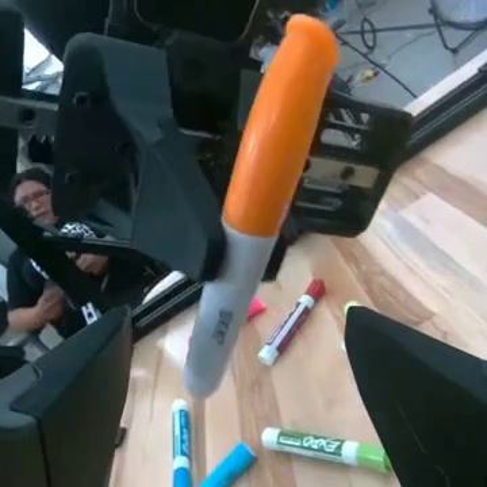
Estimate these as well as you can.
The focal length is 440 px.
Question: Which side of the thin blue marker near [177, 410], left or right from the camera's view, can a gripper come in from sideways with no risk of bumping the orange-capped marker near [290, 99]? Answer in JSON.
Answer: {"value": "left"}

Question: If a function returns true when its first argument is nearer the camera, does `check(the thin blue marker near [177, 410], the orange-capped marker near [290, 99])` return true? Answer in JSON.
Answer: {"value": "no"}

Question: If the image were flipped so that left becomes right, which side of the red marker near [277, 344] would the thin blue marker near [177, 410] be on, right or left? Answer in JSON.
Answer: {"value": "right"}

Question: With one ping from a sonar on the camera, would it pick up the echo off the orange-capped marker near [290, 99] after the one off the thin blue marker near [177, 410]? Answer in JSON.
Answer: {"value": "no"}

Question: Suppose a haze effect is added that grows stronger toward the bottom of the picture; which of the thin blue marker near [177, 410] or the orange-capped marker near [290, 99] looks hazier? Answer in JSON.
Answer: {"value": "the thin blue marker"}

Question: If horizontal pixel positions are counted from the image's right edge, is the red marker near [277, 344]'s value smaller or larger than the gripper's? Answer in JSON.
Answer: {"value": "smaller"}

